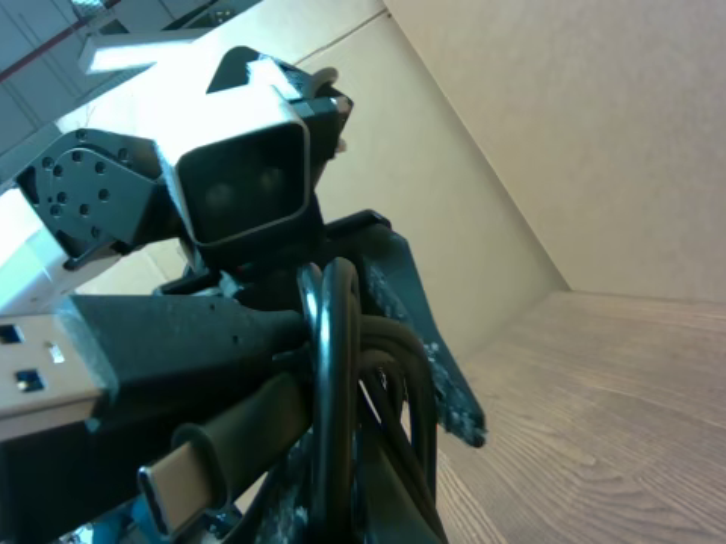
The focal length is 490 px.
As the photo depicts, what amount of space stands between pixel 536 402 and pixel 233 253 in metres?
0.600

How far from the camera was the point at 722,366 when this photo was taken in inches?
20.18

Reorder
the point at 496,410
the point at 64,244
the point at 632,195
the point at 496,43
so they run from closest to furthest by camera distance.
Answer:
the point at 64,244
the point at 632,195
the point at 496,43
the point at 496,410

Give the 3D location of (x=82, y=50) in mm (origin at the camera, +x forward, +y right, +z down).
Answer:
(2627, -1547, -1221)

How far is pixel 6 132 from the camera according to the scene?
9.510 feet

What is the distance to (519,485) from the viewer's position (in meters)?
0.550

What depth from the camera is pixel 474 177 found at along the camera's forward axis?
98.9cm

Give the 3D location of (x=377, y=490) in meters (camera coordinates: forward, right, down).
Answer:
(0.067, 0.002, 0.030)

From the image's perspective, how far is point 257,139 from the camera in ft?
0.490

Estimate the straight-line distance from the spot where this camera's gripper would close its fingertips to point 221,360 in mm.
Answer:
32

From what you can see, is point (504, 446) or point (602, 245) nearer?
point (504, 446)

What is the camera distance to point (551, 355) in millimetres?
770

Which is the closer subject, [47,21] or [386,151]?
[386,151]

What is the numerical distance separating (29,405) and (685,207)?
64.3cm

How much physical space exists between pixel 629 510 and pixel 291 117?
45.4 cm

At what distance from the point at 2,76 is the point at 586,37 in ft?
11.483

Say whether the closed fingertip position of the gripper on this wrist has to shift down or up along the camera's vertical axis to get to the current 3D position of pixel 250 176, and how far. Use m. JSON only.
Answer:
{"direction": "up", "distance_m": 0.066}

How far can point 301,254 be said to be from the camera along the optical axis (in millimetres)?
191

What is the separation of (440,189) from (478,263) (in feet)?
0.547

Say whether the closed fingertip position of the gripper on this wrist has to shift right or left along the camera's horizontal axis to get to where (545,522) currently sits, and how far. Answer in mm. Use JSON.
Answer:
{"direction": "right", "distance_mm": 179}

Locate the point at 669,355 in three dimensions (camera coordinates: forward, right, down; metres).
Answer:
(0.584, 0.358, 0.098)

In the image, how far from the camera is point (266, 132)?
5.85 inches

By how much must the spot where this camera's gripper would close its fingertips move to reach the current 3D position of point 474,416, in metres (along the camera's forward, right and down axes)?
(0.057, 0.037, 0.010)

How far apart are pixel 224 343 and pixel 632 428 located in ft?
1.742

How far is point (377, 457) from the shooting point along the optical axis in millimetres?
79

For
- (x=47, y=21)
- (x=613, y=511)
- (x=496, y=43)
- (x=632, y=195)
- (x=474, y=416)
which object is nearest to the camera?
(x=474, y=416)

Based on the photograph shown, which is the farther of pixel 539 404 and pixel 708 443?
pixel 539 404
